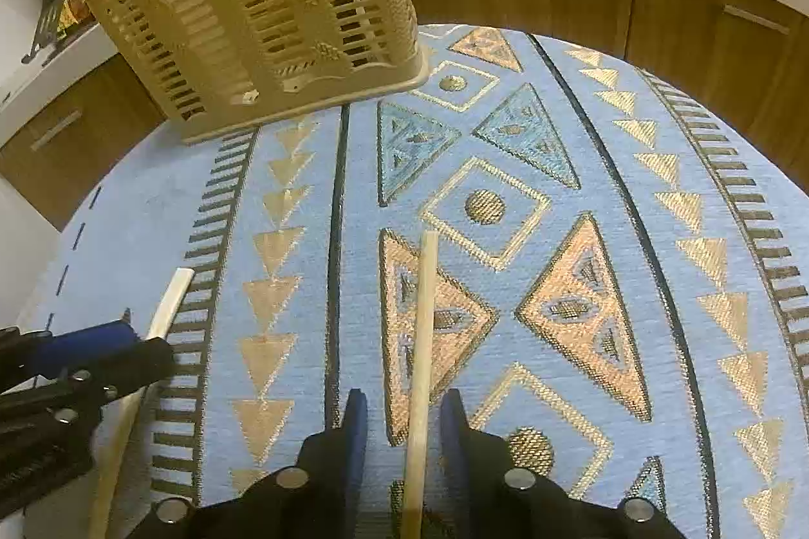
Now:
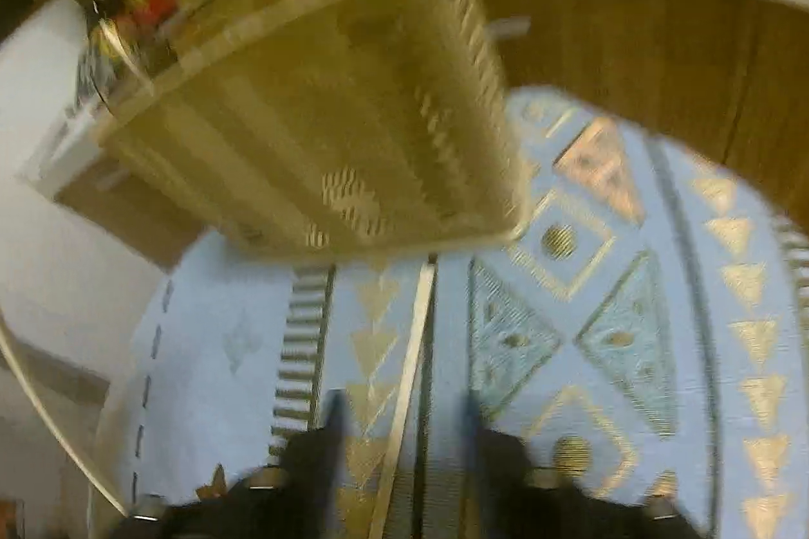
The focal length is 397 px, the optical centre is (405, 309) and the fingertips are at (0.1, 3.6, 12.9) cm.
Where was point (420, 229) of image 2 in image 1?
[336, 74]
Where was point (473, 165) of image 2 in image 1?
[383, 8]
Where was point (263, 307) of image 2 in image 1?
[189, 169]
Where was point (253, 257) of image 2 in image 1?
[185, 139]
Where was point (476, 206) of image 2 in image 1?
[383, 48]
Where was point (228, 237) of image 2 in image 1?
[166, 124]
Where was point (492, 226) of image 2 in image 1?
[396, 67]
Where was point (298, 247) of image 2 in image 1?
[230, 111]
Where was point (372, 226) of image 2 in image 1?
[297, 75]
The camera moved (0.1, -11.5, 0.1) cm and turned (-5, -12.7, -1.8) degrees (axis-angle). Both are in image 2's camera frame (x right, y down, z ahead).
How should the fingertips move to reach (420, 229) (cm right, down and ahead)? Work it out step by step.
Match in image 1: (336, 74)
Lens distortion: too large to triangulate
Depth ≈ 18.7 cm
Right of the camera = (x - centre x) × depth / focal length = (420 - 405) × 18.7 / 397 = 0.7 cm
Down from the camera = (y - centre y) × depth / focal length = (229 - 309) × 18.7 / 397 = -3.8 cm
From the fingertips = (right, down, depth) - fingertips = (0.7, -3.8, 18.7) - (0.1, 3.6, 12.9) = (0.6, -7.4, 5.8) cm
Is that point where the fingertips would close? no
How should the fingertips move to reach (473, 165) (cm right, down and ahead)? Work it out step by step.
Match in image 1: (383, 8)
Lens distortion: too large to triangulate
Depth ≈ 14.3 cm
Right of the camera ≈ 2.6 cm
Down from the camera ≈ -5.5 cm
From the fingertips = (right, down, depth) - fingertips = (2.6, -5.5, 14.3) - (0.1, 3.6, 12.9) = (2.5, -9.1, 1.4) cm
Is that point where the fingertips would close? no
